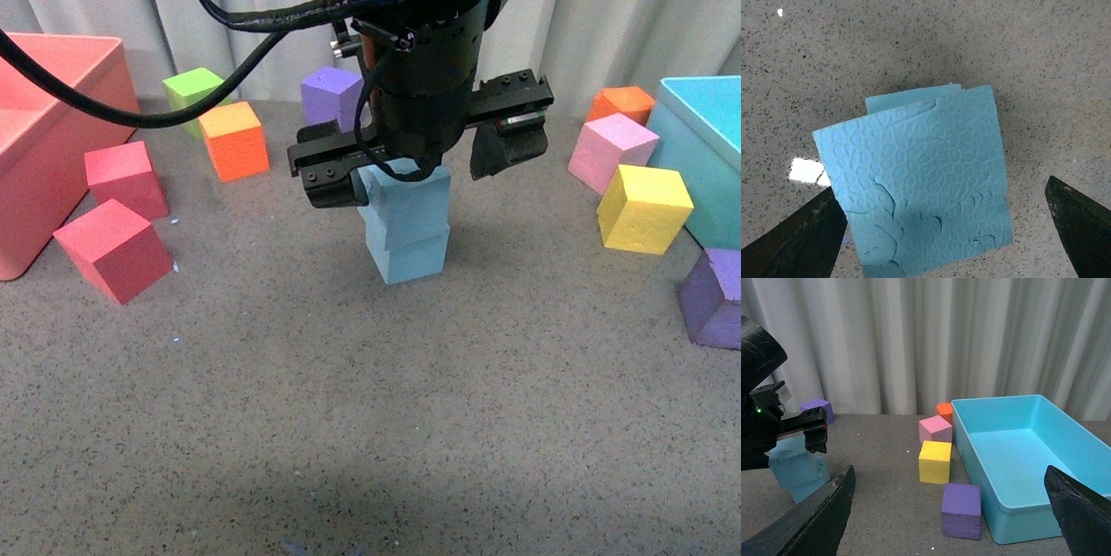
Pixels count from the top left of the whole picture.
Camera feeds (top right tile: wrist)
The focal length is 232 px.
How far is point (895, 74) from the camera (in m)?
0.188
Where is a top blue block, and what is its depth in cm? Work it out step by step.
Location: (920, 180)
Edge pixels: (839, 203), (1003, 150)
Size in the image = √((1003 − 839)² + (203 − 150)²) = 172 px
Physical size ≈ 5.9 cm
Depth = focal length × physical size ÷ size in the image = 232 × 5.9 ÷ 172 = 8.0 cm
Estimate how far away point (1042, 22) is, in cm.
21.4
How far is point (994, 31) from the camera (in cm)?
20.3
